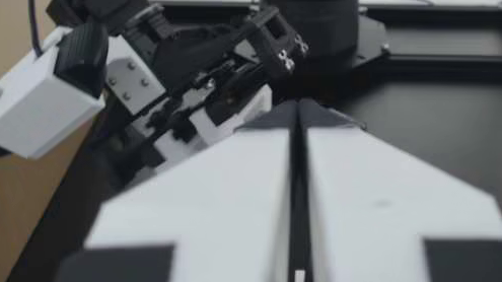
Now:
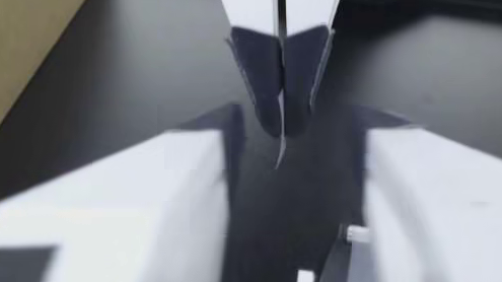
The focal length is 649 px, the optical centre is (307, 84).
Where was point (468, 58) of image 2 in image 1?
[417, 110]
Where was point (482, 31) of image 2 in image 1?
[427, 89]
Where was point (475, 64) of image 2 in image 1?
[423, 113]
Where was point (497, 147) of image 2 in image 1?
[445, 170]
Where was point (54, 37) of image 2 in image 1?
[85, 131]
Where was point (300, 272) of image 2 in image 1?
[299, 272]
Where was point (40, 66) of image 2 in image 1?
[76, 154]
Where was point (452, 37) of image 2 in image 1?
[404, 96]
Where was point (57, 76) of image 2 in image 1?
[91, 160]
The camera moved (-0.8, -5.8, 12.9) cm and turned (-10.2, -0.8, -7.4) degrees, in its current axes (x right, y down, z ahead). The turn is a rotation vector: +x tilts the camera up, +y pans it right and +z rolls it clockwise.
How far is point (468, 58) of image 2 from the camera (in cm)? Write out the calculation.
In image 1: (417, 110)
Lens distortion: small
Without the rotation = (417, 110) rotated by (10.2, 0.8, 7.4) degrees = (430, 9)
Parallax in y = 9 − 58 = -49 px
Pixels from centre = 9 − 84 = -75 px
Depth = (focal length × move down − pixels from centre × move ahead) ÷ parallax = (649 × (-5.8) − (-75) × 12.9) ÷ (-49) = (-3764.2 − (-967.5)) ÷ (-49) = -2796.7 ÷ (-49) = 57.1 cm
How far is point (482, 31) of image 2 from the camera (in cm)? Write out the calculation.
In image 1: (427, 89)
Lens distortion: small
Without the rotation = (427, 89) rotated by (10.2, 0.8, 7.4) degrees = (444, -11)
Parallax in y = -11 − 31 = -42 px
Pixels from centre = -11 − 84 = -95 px
Depth = (focal length × move down − pixels from centre × move ahead) ÷ parallax = (649 × (-5.8) − (-95) × 12.9) ÷ (-42) = (-3764.2 − (-1225.5)) ÷ (-42) = -2538.7 ÷ (-42) = 60.4 cm
